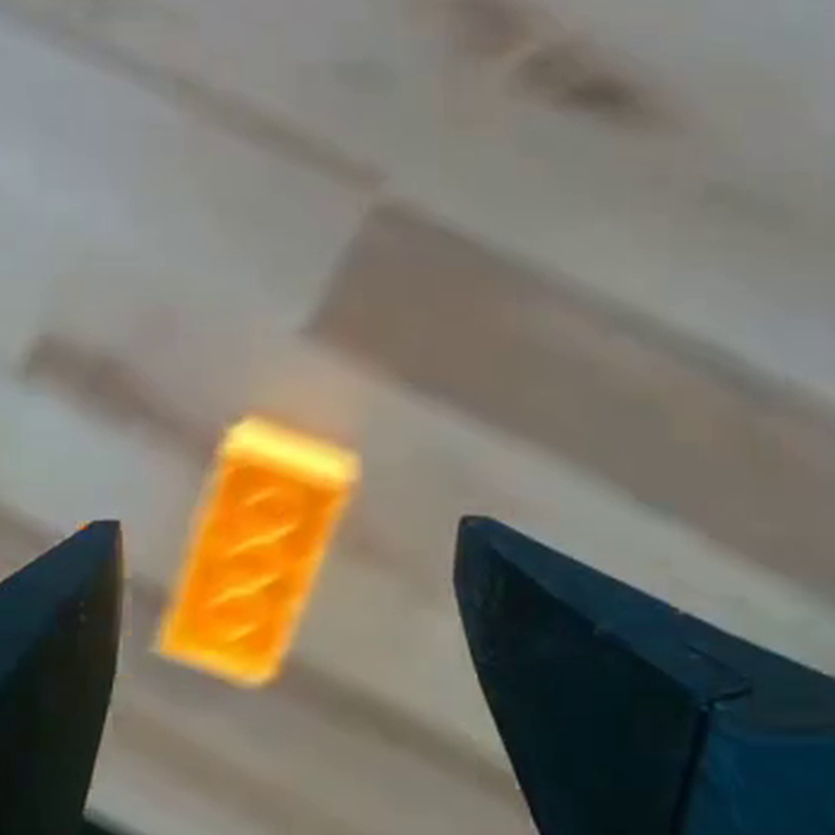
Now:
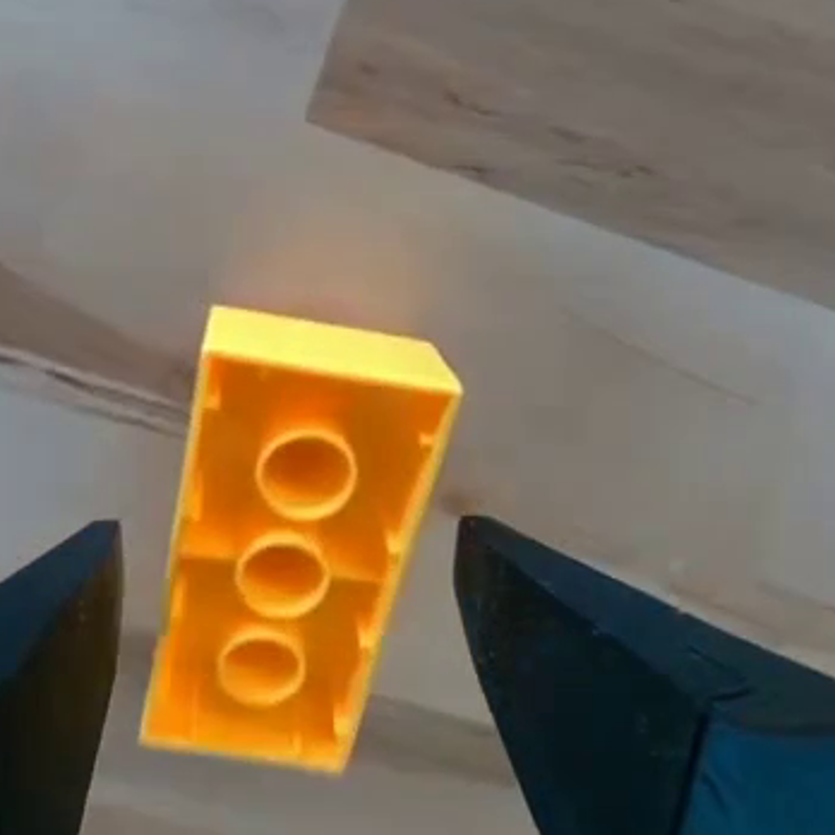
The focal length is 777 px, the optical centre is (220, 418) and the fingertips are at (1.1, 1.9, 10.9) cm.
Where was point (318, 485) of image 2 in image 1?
[277, 515]
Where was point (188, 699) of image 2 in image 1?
[184, 633]
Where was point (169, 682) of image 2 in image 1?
[176, 622]
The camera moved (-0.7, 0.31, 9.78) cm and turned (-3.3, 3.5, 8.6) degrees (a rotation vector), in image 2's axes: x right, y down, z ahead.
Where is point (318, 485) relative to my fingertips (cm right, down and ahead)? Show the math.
In image 1: (277, 515)
Lens distortion: small
Without the rotation = (277, 515) rotated by (3.3, -3.5, -8.6) degrees = (240, 464)
Shift in x = 240 - 318 = -78 px
Pixels from centre = 240 - 220 = 20 px
Depth = (focal length * move right - pixels from centre * move ahead) / shift = (777 * (-0.7) - 20 * 9.78) / (-78) = (-543.9 - 195.6) / (-78) = -739.5 / (-78) = 9.5 cm
Right of the camera = (x - centre x) * depth / focal length = (318 - 220) * 9.5 / 777 = 1.2 cm
Down from the camera = (y - centre y) * depth / focal length = (485 - 418) * 9.5 / 777 = 0.8 cm
From the fingertips = (right, down, depth) - fingertips = (1.2, 0.8, 9.5) - (1.1, 1.9, 10.9) = (0.1, -1.1, -1.4) cm
Between the fingers? maybe
